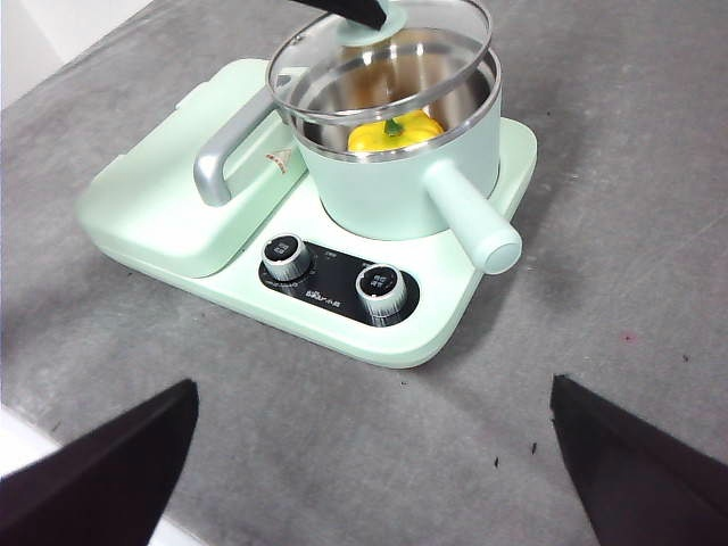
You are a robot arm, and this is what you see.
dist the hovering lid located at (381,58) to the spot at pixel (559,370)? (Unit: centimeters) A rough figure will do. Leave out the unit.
25
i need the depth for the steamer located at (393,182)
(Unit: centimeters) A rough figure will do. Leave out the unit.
35
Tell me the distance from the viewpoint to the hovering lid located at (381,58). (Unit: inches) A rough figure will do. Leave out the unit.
14
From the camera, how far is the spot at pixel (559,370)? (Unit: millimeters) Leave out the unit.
362
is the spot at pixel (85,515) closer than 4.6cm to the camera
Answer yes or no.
No.
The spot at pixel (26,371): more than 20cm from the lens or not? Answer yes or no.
Yes.
